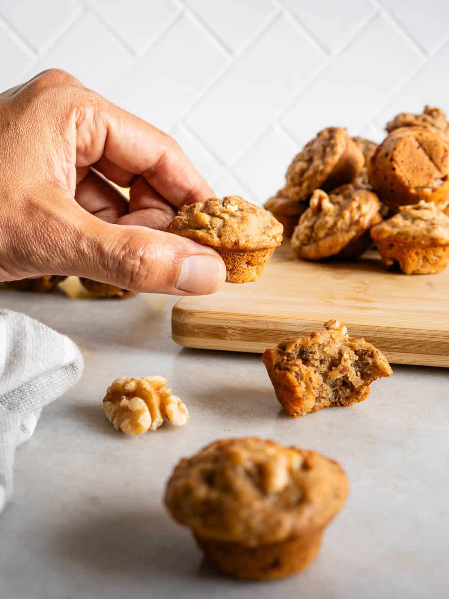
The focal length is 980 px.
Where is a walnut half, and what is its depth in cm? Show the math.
Location: (142, 405)
Opposite edges: (103, 403), (187, 409)
Apparent size = √((187 - 103)² + (409 - 403)²) = 84 px
True size ≈ 2.8 cm
Distance = focal length × true size / apparent size = 980 × 2.8 / 84 = 32.7 cm
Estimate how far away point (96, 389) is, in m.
0.356
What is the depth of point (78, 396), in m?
0.349
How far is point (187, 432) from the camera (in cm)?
32.6
